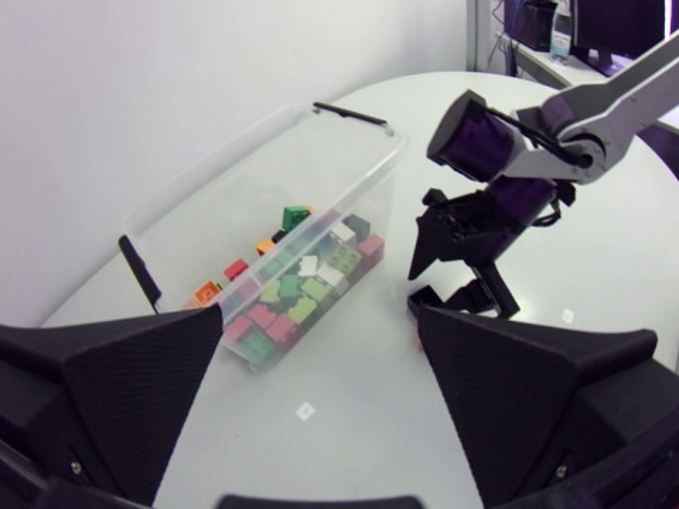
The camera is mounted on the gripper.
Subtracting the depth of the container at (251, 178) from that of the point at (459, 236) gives -10 cm.
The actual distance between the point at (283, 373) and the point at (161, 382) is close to 31 cm.
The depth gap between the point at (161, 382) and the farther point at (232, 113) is 52 cm.
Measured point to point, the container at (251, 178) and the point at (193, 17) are 35 cm apart.
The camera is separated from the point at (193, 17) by 41 cm.
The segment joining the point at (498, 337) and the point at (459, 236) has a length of 24 cm.
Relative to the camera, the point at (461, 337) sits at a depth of 8 cm.
